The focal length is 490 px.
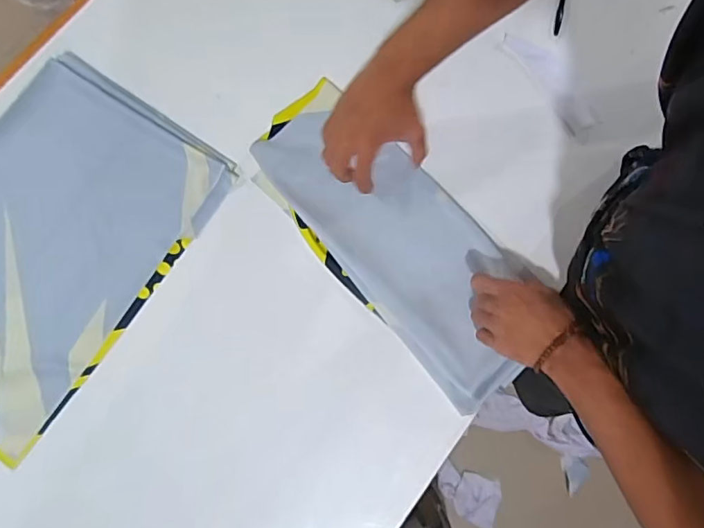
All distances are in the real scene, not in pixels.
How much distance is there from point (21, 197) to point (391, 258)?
0.469 metres

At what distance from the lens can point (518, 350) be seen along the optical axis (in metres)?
0.516

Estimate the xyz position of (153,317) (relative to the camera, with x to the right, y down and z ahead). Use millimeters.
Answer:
(-246, 65, 634)

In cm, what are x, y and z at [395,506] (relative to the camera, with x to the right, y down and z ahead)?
(5.2, 27.8, 57.8)

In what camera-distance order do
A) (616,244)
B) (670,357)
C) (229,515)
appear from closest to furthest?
(670,357) < (616,244) < (229,515)

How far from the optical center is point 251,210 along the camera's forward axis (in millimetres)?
649

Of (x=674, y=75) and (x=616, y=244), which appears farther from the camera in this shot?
(x=616, y=244)

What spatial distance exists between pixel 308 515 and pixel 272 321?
231mm

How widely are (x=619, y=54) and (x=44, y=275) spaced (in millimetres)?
795

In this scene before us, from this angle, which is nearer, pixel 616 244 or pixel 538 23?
pixel 616 244

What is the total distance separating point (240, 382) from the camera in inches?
25.03

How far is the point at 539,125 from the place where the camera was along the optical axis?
0.627 m

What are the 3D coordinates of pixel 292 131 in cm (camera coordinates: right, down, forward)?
(-7.9, -17.8, 64.8)

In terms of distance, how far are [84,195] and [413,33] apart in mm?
453

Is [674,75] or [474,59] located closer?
[674,75]

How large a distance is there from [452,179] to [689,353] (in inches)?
15.56

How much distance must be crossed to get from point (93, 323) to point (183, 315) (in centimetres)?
10.7

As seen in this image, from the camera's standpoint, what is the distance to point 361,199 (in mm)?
623

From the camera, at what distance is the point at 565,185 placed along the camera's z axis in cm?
62.3

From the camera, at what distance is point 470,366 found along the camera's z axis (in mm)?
582

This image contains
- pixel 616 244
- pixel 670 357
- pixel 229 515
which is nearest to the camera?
pixel 670 357

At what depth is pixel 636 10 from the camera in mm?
590

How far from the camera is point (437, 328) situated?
0.597m
